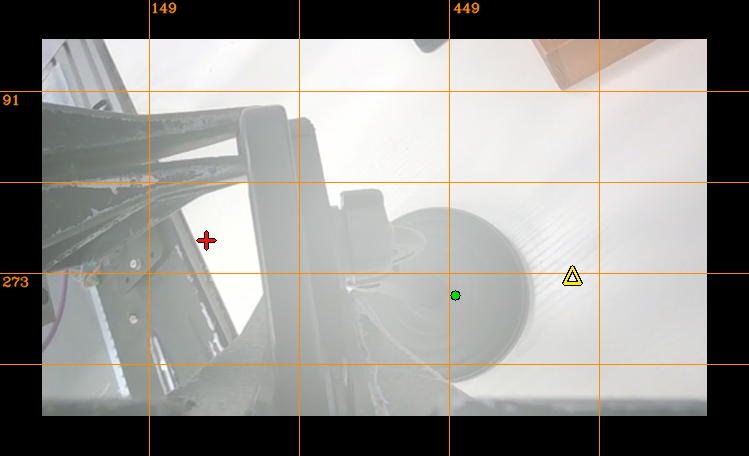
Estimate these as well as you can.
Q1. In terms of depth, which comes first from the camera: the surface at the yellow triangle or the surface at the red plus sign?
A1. the surface at the yellow triangle

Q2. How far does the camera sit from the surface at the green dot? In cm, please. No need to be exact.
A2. 35cm

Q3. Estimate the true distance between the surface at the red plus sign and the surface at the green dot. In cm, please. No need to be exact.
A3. 25cm

